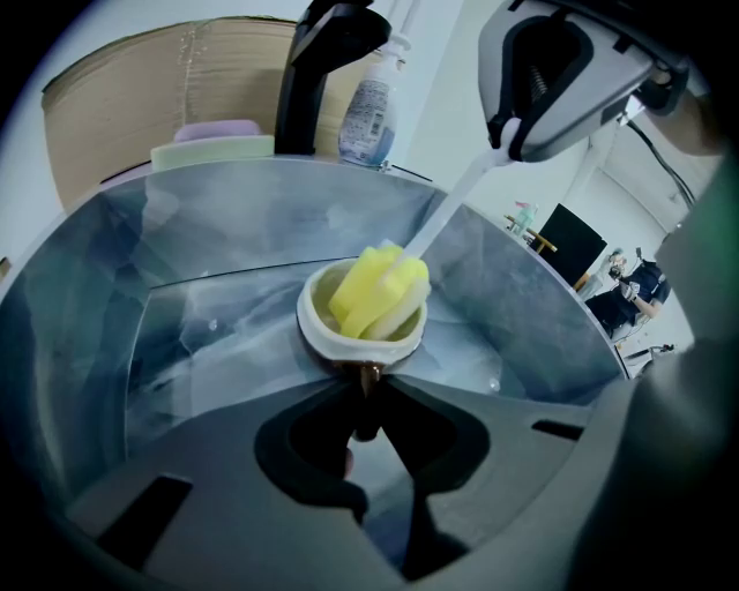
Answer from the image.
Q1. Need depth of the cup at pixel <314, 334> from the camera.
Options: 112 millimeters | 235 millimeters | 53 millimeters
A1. 112 millimeters

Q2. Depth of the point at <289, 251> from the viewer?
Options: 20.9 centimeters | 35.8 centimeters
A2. 20.9 centimeters

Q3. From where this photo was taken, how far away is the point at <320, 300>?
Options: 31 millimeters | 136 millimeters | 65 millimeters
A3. 136 millimeters

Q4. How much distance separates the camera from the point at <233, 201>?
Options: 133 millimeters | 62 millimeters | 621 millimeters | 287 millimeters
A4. 133 millimeters

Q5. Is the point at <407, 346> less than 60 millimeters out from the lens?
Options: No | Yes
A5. No

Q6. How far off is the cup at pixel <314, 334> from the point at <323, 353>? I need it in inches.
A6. 0.6 inches.

